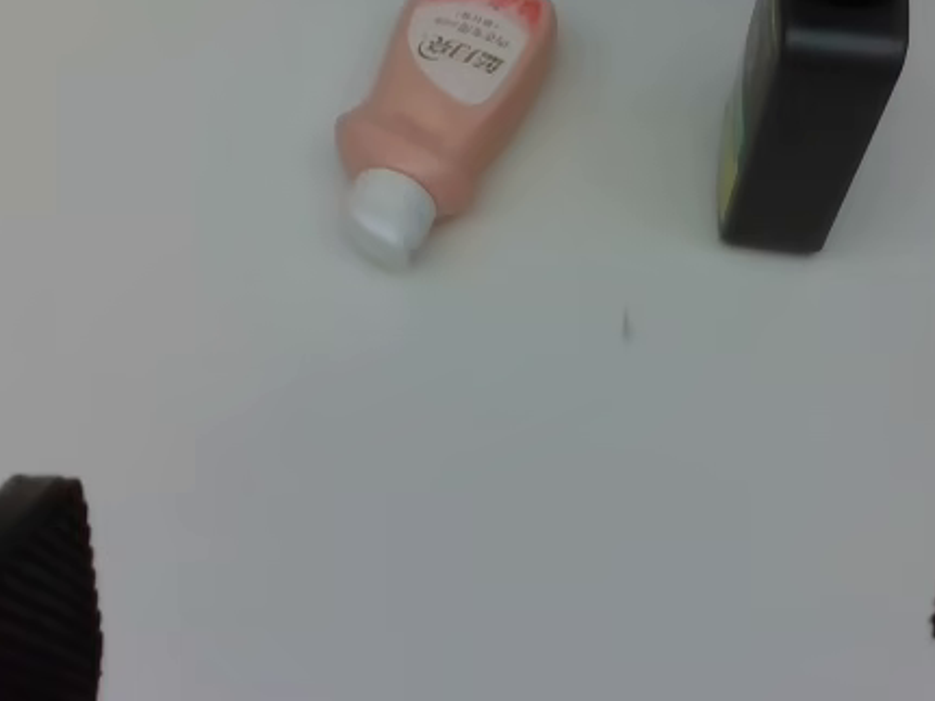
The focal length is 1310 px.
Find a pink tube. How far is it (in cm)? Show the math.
Pixel: (443, 105)
Opposite edges: (376, 80), (502, 152)
Size in the image = √((502 − 376)² + (152 − 80)²) = 145 px
True size ≈ 4.8 cm
Depth = focal length × true size / size in the image = 1310 × 4.8 / 145 = 43.4 cm
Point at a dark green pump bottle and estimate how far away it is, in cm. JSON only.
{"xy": [821, 92], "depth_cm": 35.8}
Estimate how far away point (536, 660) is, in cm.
35.7
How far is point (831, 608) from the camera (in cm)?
36.8
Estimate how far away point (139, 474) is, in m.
0.383
